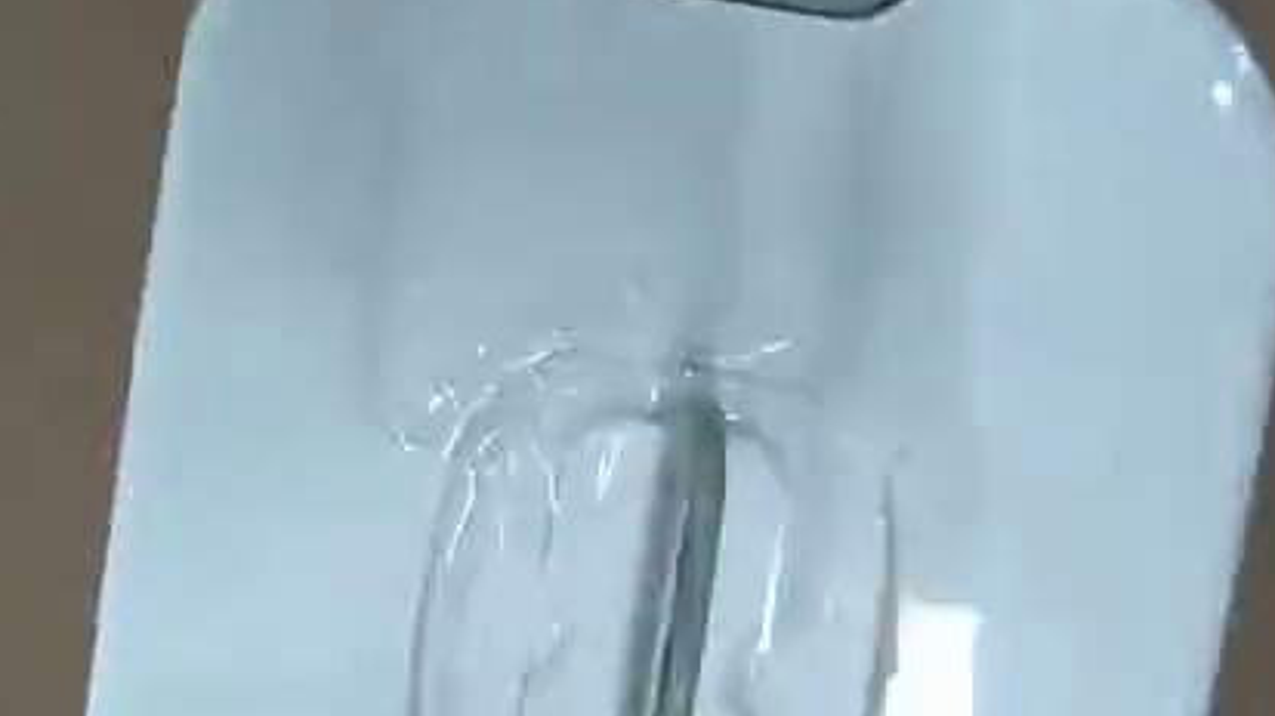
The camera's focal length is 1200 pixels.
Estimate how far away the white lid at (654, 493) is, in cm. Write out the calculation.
Real span ≈ 24.0 cm
Edge pixels: (126, 410), (1230, 584)
Apparent span = √((1230 − 126)² + (584 − 410)²) = 1118 px
Distance from the camera = focal length × real span ÷ apparent span = 1200 × 24.0 ÷ 1118 = 25.8 cm
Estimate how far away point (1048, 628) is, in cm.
25.6
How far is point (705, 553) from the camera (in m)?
0.26
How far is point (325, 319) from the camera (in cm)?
25.3
